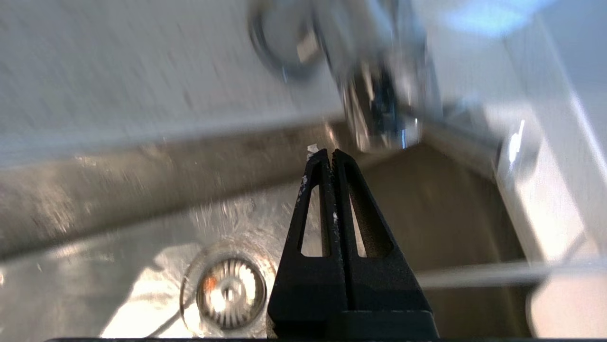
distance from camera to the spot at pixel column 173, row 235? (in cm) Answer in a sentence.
The distance from the camera to the spot at pixel column 173, row 235 is 36.1cm.

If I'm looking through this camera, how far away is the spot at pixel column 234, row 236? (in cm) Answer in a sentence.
From where the picture was taken, the spot at pixel column 234, row 236 is about 40.5cm away.

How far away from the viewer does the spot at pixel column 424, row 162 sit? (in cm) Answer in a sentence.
From the lens, the spot at pixel column 424, row 162 is about 44.6cm away.

